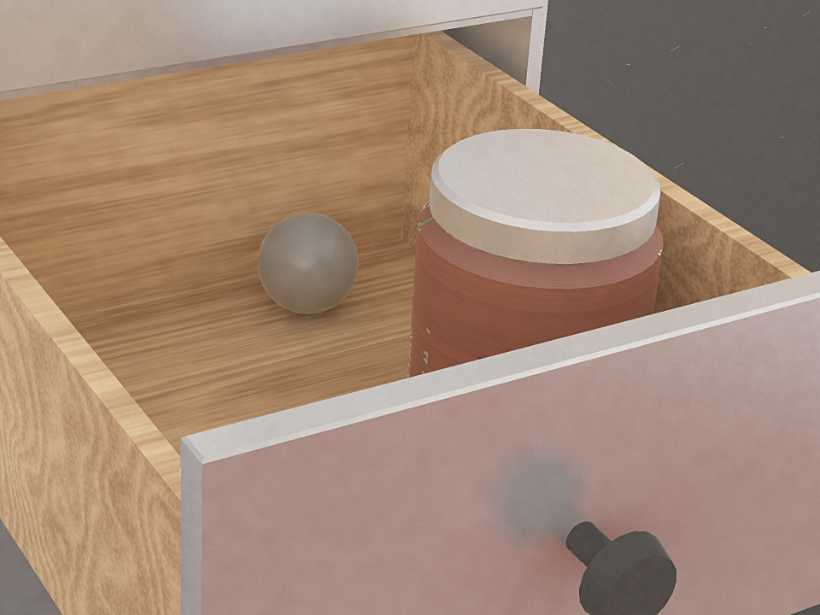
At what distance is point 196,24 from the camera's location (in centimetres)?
60.7

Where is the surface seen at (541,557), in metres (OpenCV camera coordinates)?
(0.036, 0.069, 0.508)

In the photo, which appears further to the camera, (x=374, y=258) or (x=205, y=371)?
(x=374, y=258)

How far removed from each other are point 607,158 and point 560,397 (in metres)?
0.139

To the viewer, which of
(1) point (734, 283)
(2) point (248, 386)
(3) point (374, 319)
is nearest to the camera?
(1) point (734, 283)

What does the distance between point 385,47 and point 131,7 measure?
17.0 centimetres

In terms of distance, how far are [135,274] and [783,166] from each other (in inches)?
23.96

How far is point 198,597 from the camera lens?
45.0cm

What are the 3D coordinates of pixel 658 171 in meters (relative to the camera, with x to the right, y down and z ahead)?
(0.162, -0.089, 1.200)

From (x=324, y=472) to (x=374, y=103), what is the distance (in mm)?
325

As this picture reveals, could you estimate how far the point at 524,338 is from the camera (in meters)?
0.570

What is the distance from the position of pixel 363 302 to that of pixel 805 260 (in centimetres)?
44.3

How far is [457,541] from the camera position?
48.7 cm

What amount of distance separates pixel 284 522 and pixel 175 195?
29.4 cm

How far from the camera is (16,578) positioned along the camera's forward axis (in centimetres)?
67.4

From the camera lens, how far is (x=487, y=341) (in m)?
0.575

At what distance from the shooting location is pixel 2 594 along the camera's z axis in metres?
0.674

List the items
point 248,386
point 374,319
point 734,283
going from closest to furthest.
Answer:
point 734,283 → point 248,386 → point 374,319

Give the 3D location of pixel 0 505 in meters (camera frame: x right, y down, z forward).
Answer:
(-0.134, 0.065, 0.603)

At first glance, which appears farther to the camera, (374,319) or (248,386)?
(374,319)

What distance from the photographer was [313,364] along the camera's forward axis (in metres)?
0.697

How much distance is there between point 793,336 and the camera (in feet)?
1.709

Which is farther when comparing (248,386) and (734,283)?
(248,386)
